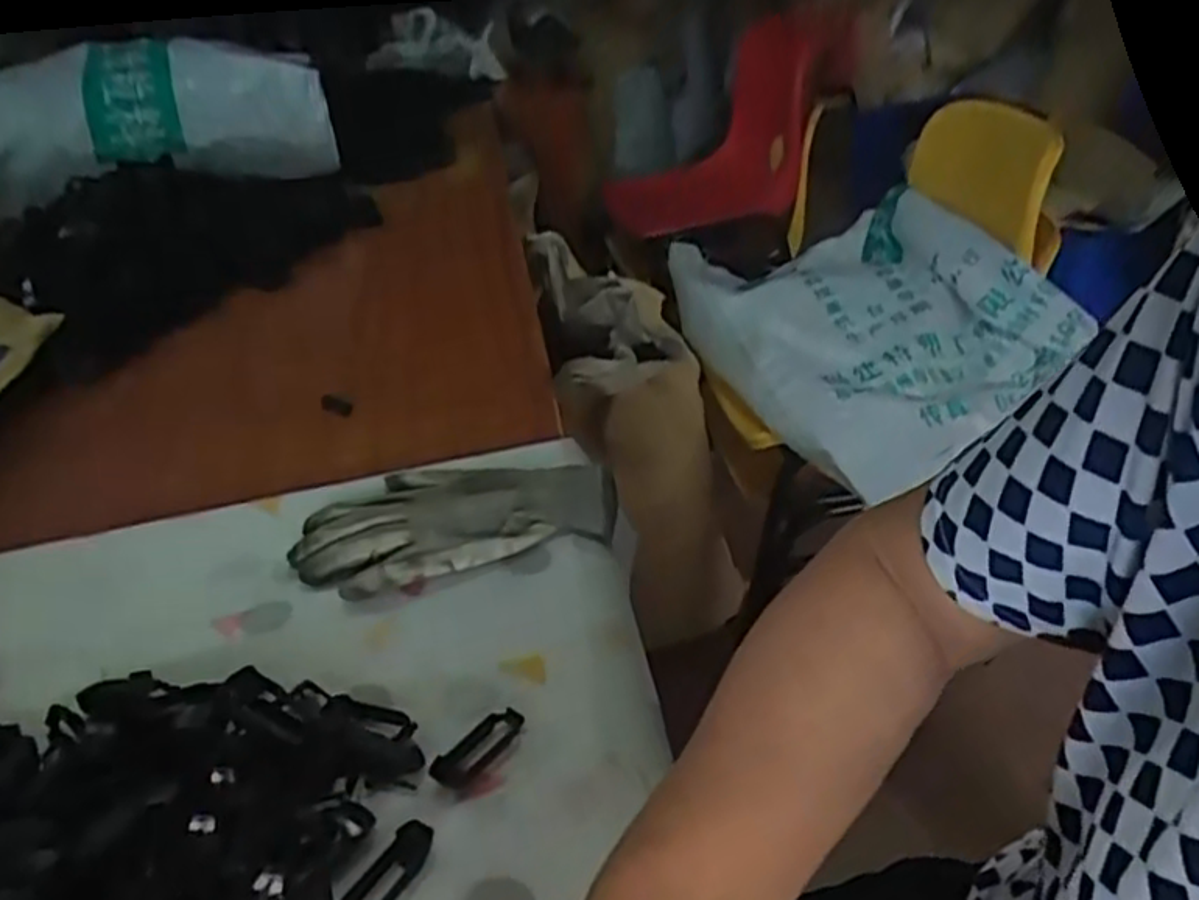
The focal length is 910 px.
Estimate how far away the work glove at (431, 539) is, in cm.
62.9
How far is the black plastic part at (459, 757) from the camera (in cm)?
47.3
